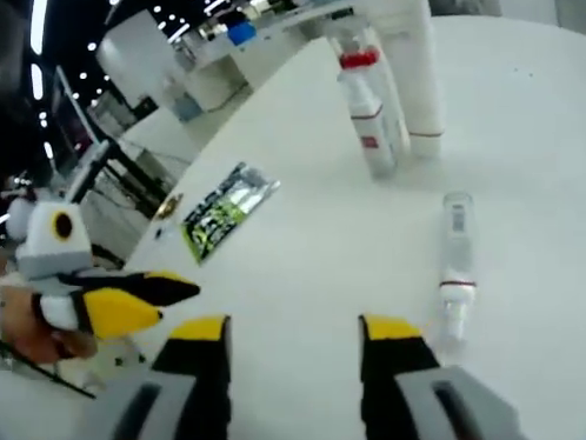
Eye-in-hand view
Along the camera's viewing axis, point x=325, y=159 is 32.2 centimeters out.
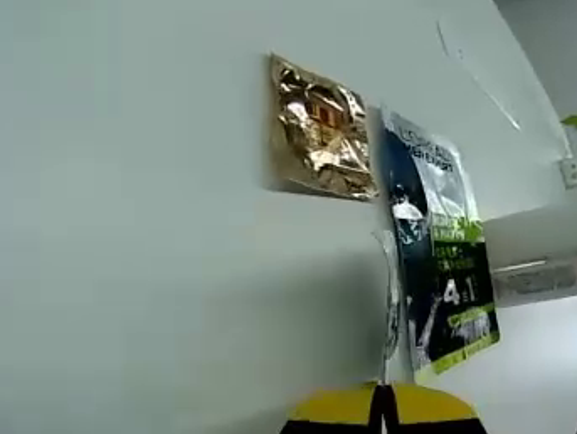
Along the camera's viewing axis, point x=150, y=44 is 11.9 centimeters out.
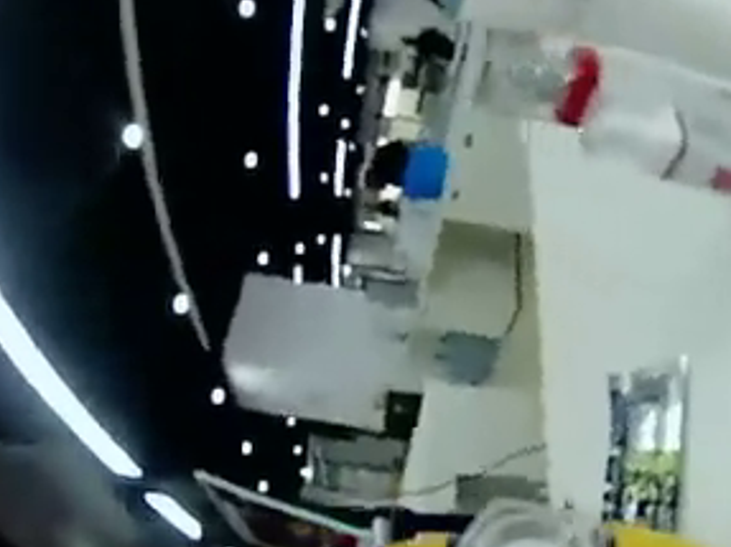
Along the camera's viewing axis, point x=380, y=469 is 525.6 centimeters out.
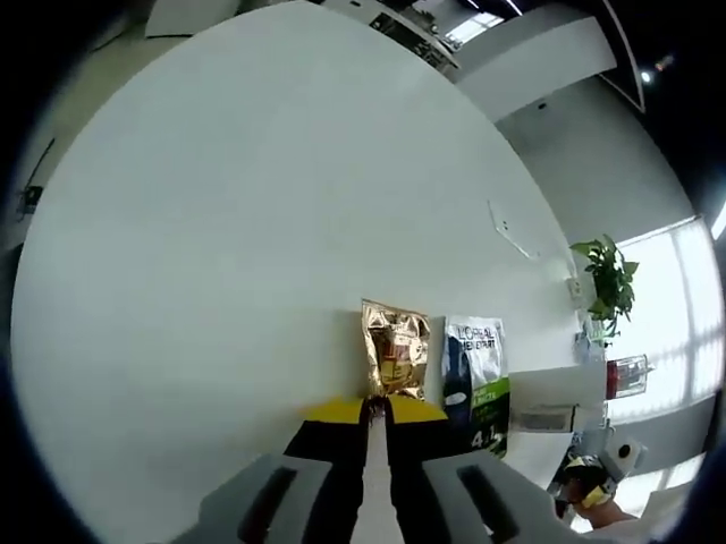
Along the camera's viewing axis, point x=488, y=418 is 17.4 centimeters out.
